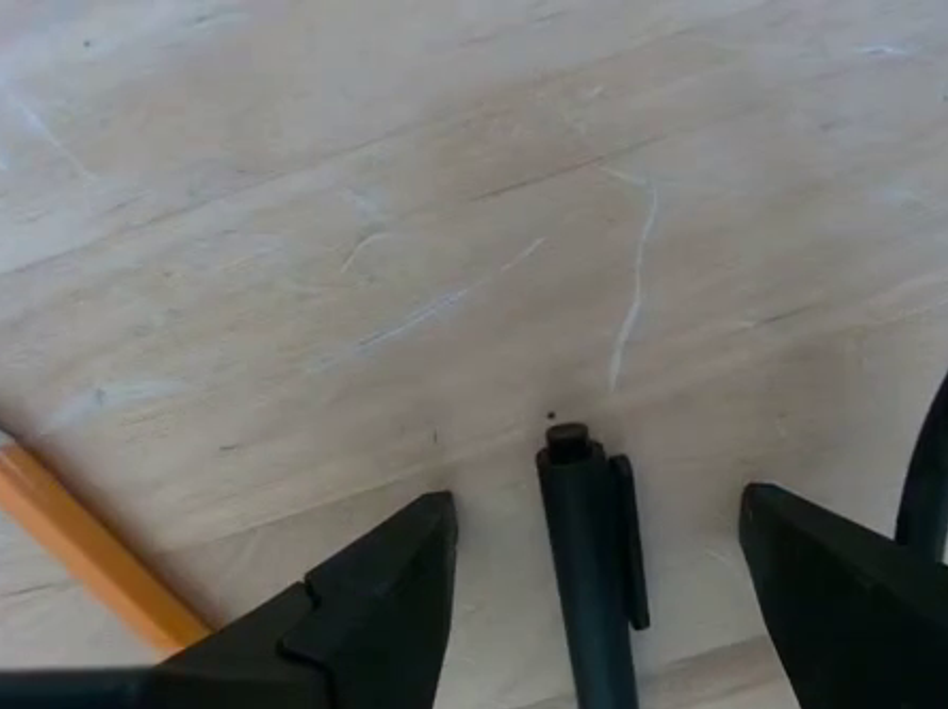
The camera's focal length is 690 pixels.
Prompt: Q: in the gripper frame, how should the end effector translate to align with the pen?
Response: 0.2 cm to the left; 0.6 cm down

